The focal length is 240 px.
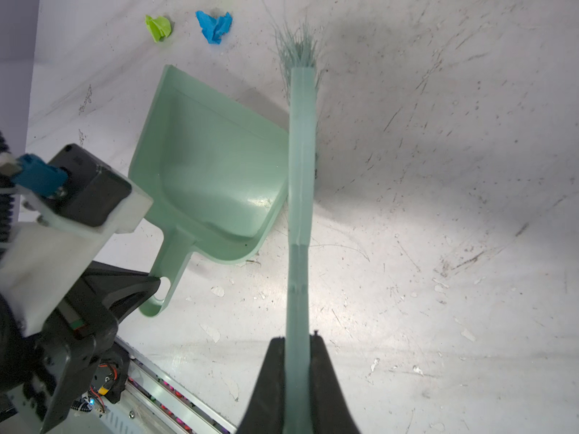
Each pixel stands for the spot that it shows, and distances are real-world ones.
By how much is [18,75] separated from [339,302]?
662 mm

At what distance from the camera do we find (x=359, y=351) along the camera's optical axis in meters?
0.21

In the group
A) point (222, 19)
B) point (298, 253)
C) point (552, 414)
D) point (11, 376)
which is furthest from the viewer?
point (222, 19)

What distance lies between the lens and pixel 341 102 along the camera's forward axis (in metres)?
0.21

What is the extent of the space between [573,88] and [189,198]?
1.024 ft

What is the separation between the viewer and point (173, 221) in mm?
240

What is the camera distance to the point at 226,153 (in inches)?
9.35

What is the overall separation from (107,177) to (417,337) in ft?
0.78

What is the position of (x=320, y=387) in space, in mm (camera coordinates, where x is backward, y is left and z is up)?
(-69, -9, -44)

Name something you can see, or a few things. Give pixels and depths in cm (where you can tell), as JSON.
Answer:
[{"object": "matching brush", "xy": [300, 169]}, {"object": "pale green dustpan", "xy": [206, 177], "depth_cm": 24.9}]

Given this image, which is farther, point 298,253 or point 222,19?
point 222,19

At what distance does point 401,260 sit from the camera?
7.81 inches

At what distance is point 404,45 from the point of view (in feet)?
0.63

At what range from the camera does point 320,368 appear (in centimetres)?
7.6

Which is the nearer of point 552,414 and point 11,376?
point 11,376

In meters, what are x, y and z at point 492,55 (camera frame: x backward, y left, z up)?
(-0.169, -0.145, 0.108)

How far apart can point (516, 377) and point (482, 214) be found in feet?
0.36

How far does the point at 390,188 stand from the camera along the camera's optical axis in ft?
0.66
